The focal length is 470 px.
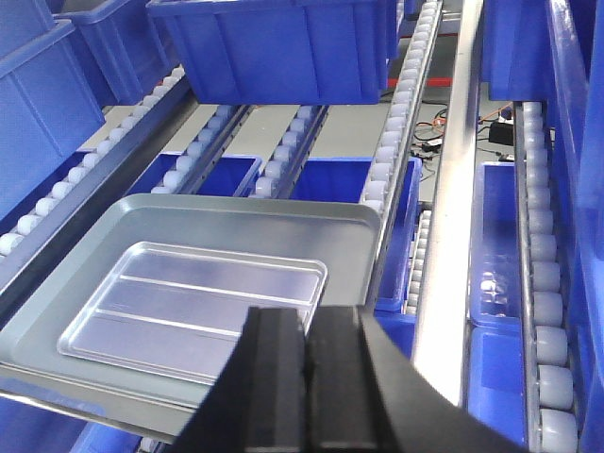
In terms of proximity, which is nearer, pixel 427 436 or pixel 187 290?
pixel 427 436

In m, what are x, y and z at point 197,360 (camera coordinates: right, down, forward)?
(-0.090, 0.132, 0.407)

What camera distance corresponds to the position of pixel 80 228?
587 millimetres

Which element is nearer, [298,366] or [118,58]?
[298,366]

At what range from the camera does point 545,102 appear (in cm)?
63.1

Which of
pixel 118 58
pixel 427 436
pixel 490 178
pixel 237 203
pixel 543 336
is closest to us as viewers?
pixel 427 436

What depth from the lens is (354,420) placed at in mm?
78

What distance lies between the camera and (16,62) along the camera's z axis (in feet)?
1.93

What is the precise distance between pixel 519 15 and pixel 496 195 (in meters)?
0.69

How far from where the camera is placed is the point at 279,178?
633mm

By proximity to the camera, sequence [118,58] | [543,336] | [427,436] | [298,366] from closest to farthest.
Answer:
1. [427,436]
2. [298,366]
3. [543,336]
4. [118,58]

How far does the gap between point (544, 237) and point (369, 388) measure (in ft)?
1.46

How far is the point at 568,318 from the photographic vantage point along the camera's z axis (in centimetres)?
38.8

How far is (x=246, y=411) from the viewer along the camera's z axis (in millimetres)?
78

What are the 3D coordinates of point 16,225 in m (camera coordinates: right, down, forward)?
(-0.376, 0.021, 0.618)

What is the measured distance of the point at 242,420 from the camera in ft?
0.25

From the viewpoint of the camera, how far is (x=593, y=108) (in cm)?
24.6

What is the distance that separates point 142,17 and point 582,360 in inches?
29.53

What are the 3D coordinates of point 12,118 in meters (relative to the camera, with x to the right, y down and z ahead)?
(-0.375, -0.118, 0.609)

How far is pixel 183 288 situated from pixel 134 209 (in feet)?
0.56

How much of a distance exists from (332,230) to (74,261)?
0.958 feet

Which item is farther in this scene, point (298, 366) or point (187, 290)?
point (187, 290)

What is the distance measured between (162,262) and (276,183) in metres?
0.19
